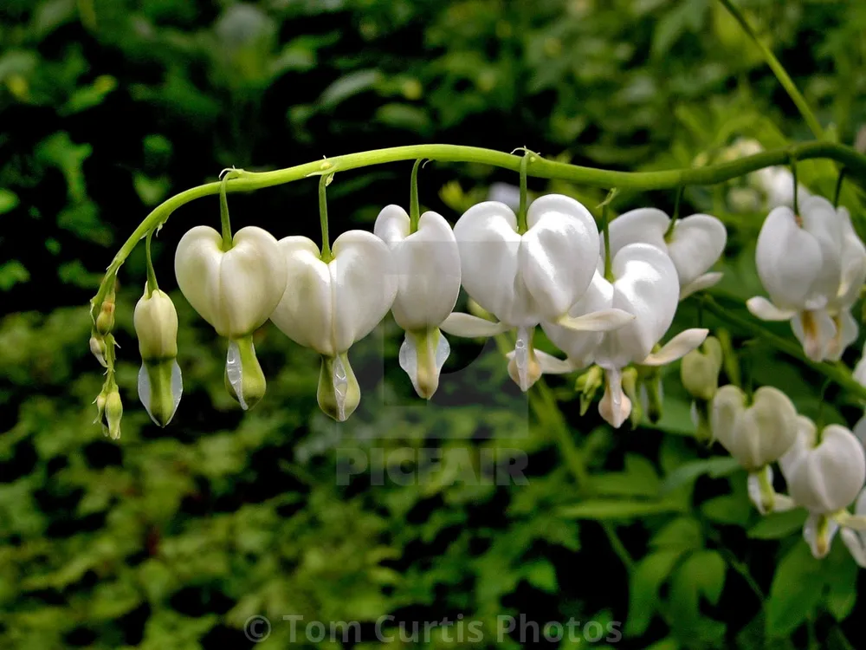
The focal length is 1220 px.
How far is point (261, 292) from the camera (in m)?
0.173
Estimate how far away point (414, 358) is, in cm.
18.5
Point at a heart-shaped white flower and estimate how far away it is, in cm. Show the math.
Position in the image: (422, 289)
Opposite edges: (403, 209), (429, 398)
Size in pixels = sqrt((429 - 403)**2 + (398 - 209)**2) = 191 px
Actual size ~ 2.8 cm
Depth = focal length * actual size / size in pixels = 1220 * 2.8 / 191 = 17.9 cm
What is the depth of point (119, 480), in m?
0.385
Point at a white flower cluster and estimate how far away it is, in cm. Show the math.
Position in the image: (430, 289)
Opposite edges: (136, 324), (716, 281)
Size in pixels = sqrt((716 - 136)**2 + (324 - 281)**2) = 582 px
Actual size ~ 8.8 cm
Depth = focal length * actual size / size in pixels = 1220 * 8.8 / 582 = 18.4 cm
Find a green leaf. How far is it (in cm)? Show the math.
Position in the image: (617, 510)
Opposite edges: (557, 511), (685, 508)
Size in pixels = sqrt((685 - 557)**2 + (511 - 508)**2) = 128 px
Actual size ~ 3.0 cm
Depth = focal length * actual size / size in pixels = 1220 * 3.0 / 128 = 28.6 cm
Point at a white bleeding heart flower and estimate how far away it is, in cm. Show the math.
Position in the image: (528, 274)
Opposite edges: (525, 390), (533, 201)
Size in pixels = sqrt((533 - 525)**2 + (390 - 201)**2) = 189 px
Actual size ~ 2.9 cm
Depth = focal length * actual size / size in pixels = 1220 * 2.9 / 189 = 18.7 cm
